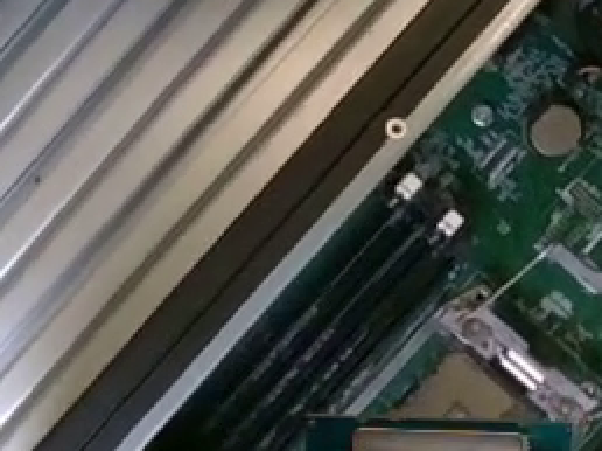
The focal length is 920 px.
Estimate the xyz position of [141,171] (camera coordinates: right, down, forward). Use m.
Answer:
(-0.065, -0.022, 0.384)

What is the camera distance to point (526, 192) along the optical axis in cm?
34.9

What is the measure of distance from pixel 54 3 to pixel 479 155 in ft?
0.604

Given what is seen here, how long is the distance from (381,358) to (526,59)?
0.127 meters

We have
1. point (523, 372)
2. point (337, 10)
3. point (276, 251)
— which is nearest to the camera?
point (276, 251)

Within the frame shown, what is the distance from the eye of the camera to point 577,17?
1.149ft

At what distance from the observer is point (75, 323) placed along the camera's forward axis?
38.4 centimetres

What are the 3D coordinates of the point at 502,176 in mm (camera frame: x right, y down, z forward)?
(78, -19, 350)

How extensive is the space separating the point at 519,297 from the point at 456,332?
1.11 inches

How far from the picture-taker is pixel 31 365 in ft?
1.262

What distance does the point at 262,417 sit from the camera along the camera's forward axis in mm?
354

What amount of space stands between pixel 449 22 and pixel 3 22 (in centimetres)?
24.6

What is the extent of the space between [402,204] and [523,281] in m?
0.056

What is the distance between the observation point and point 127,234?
383 millimetres

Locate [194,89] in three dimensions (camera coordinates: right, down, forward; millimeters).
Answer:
(-43, -55, 383)

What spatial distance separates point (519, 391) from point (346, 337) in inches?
2.72

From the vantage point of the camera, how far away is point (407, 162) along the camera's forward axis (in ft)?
1.159

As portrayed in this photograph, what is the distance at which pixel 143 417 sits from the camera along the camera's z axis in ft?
0.677

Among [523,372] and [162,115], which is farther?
[162,115]

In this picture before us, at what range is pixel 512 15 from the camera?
20.1cm

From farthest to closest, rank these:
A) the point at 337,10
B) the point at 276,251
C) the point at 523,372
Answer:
1. the point at 337,10
2. the point at 523,372
3. the point at 276,251

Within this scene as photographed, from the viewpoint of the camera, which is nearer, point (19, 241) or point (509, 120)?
point (509, 120)

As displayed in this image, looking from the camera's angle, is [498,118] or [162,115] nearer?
[498,118]
